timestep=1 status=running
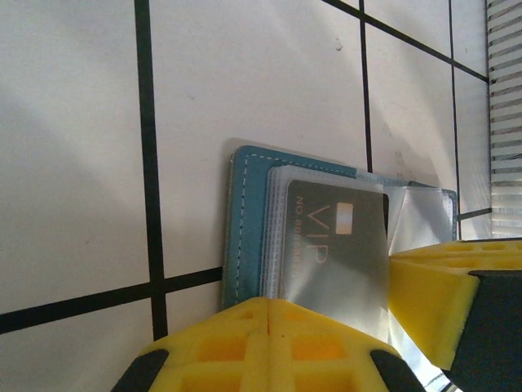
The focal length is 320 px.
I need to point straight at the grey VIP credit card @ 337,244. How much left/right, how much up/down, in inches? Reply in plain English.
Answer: Needs 1.0 inches right and 0.3 inches up to point at the grey VIP credit card @ 337,244.
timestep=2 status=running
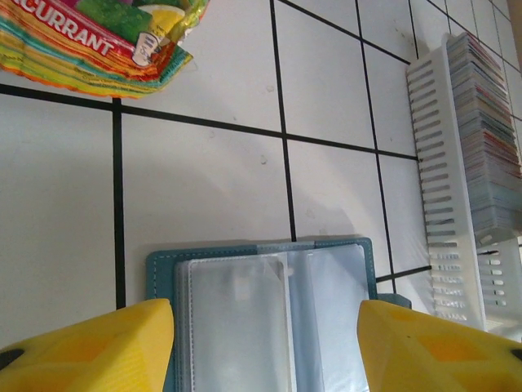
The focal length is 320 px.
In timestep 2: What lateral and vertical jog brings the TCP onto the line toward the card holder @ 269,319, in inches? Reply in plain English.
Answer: Needs 0.1 inches right and 2.2 inches down to point at the card holder @ 269,319.
